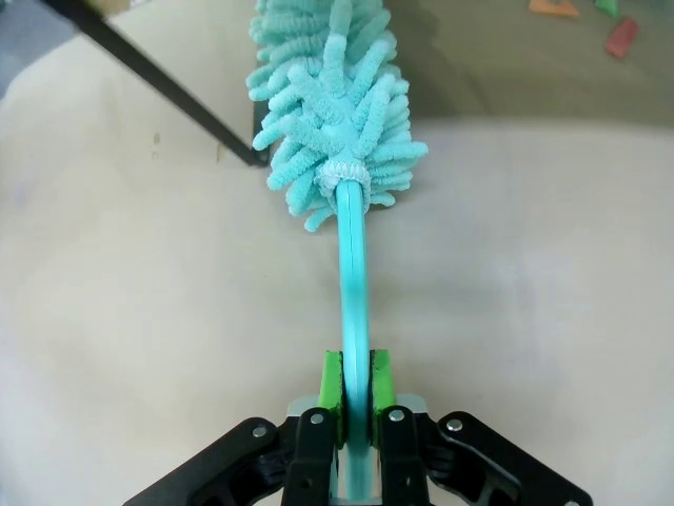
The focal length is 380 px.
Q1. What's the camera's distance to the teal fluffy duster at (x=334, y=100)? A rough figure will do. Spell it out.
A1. Fourteen centimetres.

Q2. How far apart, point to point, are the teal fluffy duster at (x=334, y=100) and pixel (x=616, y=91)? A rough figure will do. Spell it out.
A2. Twenty-one centimetres.

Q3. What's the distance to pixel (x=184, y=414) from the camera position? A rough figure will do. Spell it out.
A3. Twenty-three centimetres.

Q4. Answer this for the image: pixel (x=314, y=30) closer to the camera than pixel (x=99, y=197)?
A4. Yes.

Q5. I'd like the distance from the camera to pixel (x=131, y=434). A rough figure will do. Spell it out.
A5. Twenty-four centimetres.

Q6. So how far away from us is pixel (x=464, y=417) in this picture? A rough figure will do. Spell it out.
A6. Ten centimetres.

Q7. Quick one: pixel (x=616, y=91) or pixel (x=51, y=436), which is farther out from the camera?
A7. Pixel (x=51, y=436).

